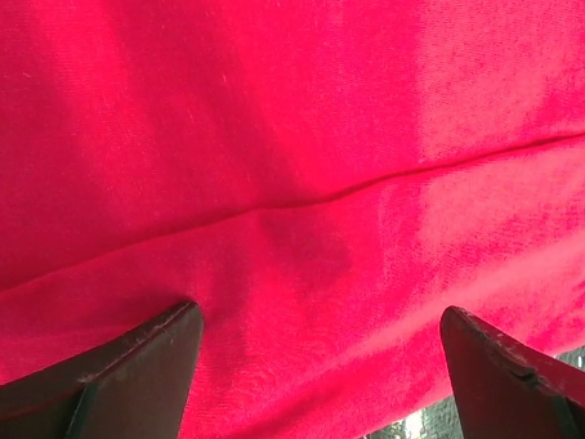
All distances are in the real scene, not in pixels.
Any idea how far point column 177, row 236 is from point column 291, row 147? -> 1.6 inches
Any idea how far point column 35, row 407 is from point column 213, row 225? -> 3.1 inches
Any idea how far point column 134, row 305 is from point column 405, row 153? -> 3.7 inches
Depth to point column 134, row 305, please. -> 5.6 inches
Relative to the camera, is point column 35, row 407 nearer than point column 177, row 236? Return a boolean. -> true
